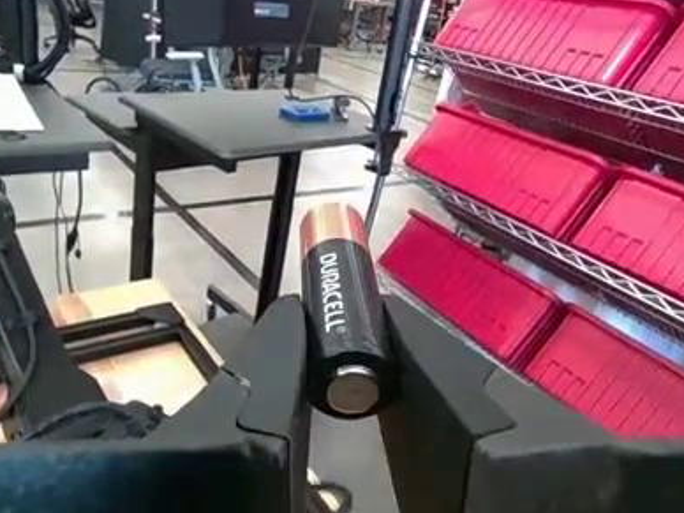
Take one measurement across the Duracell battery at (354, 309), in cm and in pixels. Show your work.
True span ≈ 1.2 cm
Edges: (307, 313), (380, 308)
Span in pixels = √((380 - 307)² + (313 - 308)²) = 73 px
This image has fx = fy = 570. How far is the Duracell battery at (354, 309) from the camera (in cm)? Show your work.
Depth = focal length · true span / span in pixels = 570 · 1.2 / 73 = 9.4 cm
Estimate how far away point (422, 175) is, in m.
1.578
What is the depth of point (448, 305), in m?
1.546
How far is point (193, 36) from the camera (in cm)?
131.3
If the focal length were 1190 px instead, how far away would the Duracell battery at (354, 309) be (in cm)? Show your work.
Depth = focal length · true span / span in pixels = 1190 · 1.2 / 73 = 19.6 cm
